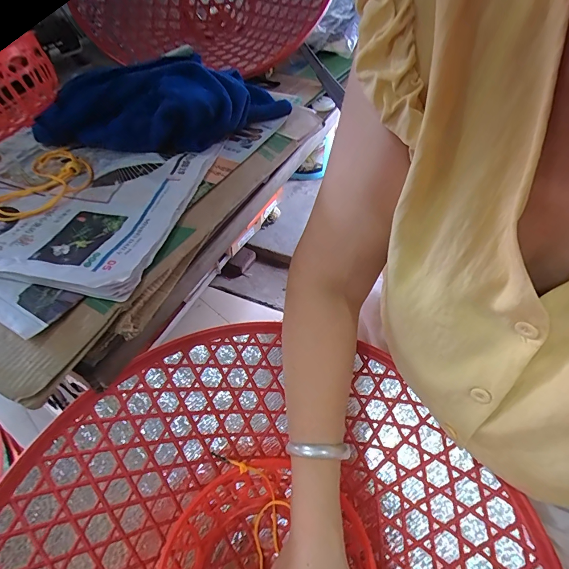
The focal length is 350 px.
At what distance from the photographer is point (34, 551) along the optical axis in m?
0.265

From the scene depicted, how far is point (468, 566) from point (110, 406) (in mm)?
335

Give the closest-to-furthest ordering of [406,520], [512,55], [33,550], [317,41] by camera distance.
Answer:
[512,55] → [33,550] → [406,520] → [317,41]

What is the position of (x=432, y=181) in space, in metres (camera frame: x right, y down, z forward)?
(0.091, -0.063, 0.209)

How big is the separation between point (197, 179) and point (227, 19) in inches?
20.79

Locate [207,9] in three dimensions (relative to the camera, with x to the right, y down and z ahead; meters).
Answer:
(-0.150, -0.539, 0.676)

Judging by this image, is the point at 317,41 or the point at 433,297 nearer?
the point at 433,297

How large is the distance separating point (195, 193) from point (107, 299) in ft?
0.450

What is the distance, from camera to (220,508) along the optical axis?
35.9 cm

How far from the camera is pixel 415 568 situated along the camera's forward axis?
0.305m

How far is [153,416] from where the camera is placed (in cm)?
34.3

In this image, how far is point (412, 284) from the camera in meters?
0.239

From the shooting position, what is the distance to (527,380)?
0.219m

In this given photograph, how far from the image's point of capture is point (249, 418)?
0.377 metres

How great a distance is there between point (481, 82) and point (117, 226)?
0.294 m

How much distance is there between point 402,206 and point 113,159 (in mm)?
323

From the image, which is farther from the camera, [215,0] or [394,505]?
[215,0]

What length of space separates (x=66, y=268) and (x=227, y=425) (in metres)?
0.217

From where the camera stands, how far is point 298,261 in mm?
315

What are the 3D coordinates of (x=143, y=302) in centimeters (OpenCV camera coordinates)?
(-11.2, 1.5, 28.1)

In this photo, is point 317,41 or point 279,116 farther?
point 317,41

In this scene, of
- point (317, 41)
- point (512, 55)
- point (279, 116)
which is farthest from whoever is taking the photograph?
point (317, 41)

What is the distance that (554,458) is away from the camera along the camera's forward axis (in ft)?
0.726
